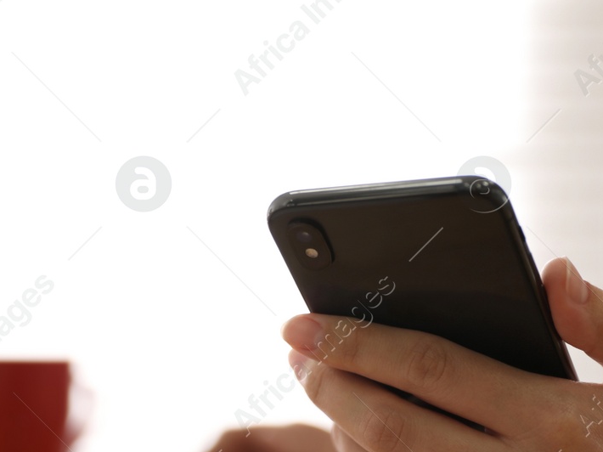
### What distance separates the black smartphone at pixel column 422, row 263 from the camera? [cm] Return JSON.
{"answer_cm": 47.0}

